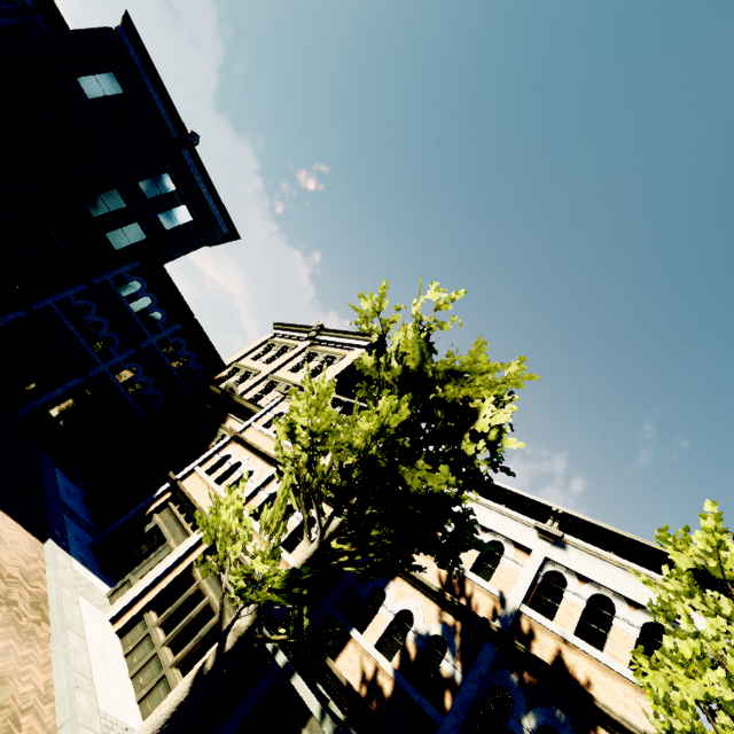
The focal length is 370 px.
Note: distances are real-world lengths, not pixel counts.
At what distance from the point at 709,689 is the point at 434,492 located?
142 inches

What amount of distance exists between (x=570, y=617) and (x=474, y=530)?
401 centimetres

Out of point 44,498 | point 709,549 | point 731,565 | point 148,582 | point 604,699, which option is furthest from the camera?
point 44,498

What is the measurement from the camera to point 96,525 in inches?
594

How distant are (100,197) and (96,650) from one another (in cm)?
2088

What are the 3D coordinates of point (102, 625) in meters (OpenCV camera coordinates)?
(-6.86, 6.71, 9.52)

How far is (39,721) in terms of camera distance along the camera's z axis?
18.9ft

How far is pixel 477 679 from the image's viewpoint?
7.60 metres

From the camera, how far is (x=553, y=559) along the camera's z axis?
9047 millimetres

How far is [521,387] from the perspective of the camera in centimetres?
870

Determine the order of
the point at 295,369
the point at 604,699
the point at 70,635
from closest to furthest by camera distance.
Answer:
the point at 604,699, the point at 70,635, the point at 295,369

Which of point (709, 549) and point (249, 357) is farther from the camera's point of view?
point (249, 357)

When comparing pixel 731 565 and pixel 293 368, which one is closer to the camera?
pixel 731 565

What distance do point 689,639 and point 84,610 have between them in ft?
40.4

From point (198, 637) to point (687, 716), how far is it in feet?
31.5

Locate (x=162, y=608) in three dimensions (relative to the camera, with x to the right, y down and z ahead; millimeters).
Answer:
(-5722, 6748, 10258)

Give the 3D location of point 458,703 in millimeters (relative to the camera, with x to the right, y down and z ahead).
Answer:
(1836, 6779, 7391)

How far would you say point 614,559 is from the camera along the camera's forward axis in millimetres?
8531

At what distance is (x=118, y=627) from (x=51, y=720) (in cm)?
436

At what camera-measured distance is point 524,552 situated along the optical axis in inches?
376

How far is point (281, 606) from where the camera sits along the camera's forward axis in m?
5.55

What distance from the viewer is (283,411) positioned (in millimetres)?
16484
